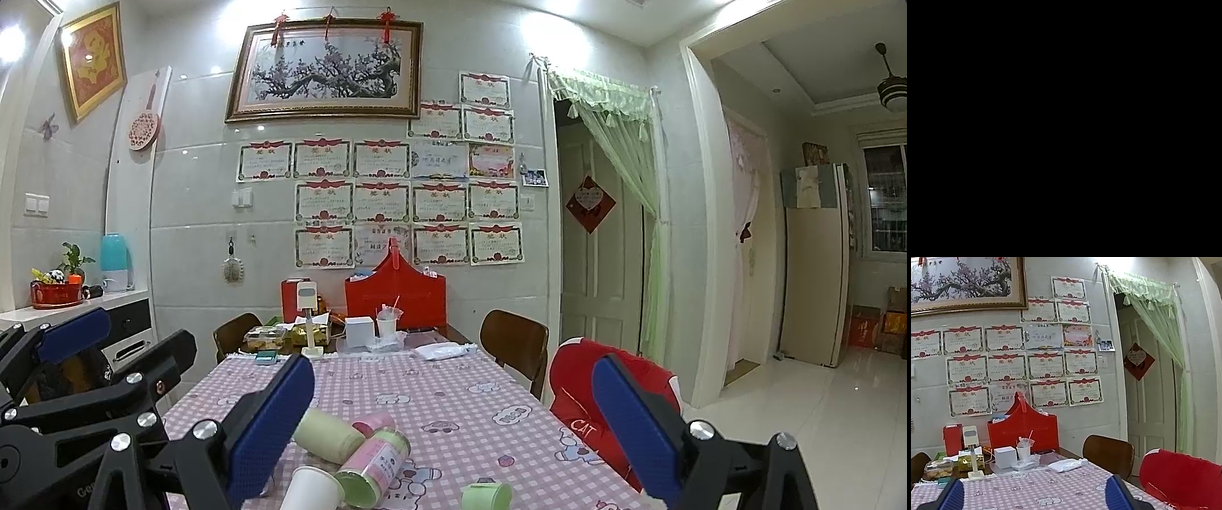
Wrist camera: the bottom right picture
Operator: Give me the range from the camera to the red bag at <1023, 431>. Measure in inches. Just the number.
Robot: 52.9
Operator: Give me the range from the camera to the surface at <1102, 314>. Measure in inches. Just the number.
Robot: 74.1
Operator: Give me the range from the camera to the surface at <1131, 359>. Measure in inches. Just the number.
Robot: 106.5
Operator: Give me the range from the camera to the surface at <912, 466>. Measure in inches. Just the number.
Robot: 36.1
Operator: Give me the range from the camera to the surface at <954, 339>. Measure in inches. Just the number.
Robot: 56.3
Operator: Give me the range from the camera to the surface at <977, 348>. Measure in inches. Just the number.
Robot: 58.5
